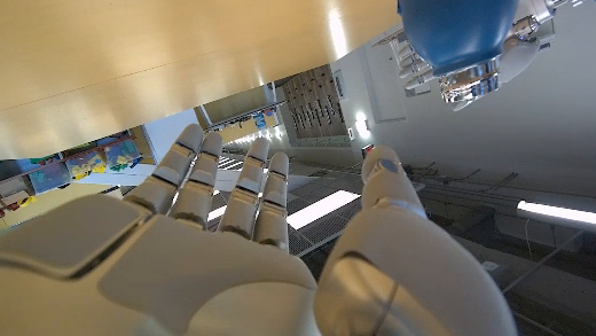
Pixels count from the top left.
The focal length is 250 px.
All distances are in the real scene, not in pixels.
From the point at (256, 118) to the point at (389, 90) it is 2.34 metres.
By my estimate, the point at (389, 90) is 4.57 metres from the camera.
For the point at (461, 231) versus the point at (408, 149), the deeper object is the point at (408, 149).
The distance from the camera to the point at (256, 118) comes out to 4.10 metres.
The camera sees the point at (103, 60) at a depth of 0.44 metres.
